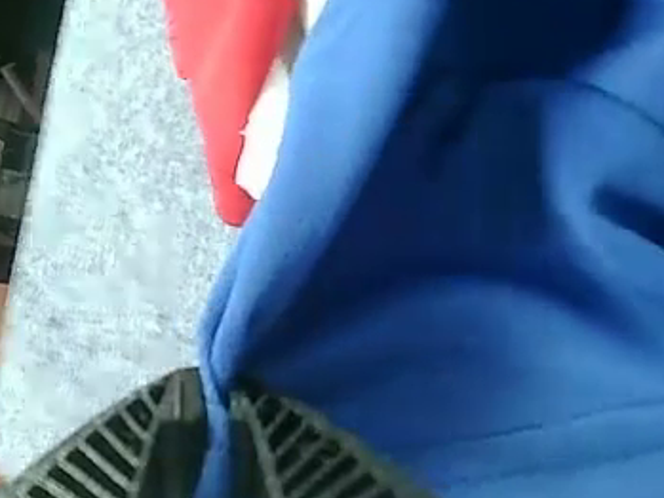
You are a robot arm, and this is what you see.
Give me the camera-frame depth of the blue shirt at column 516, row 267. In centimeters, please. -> 14.3 centimeters
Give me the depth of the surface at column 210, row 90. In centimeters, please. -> 23.7 centimeters
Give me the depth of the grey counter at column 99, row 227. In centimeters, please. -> 35.0 centimeters
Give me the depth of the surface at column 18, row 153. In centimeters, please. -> 144.2 centimeters
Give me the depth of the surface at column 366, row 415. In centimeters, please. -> 14.3 centimeters
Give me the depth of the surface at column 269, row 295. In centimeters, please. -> 12.9 centimeters
